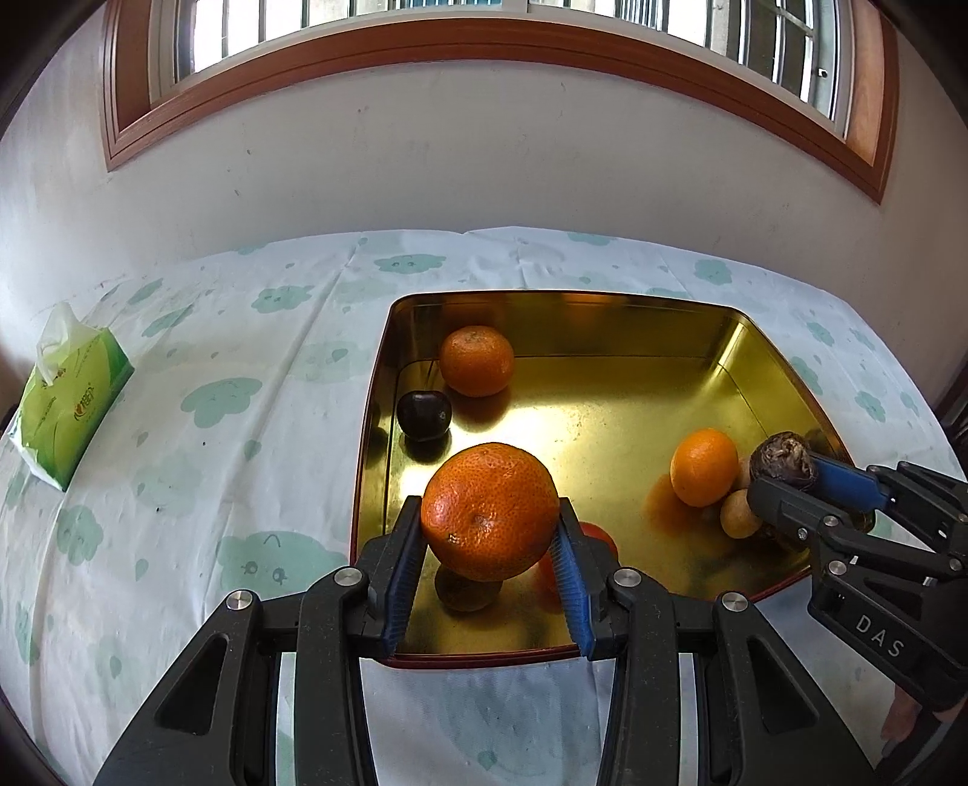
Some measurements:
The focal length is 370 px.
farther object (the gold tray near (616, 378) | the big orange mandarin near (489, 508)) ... the gold tray
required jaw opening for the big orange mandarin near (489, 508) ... 4 centimeters
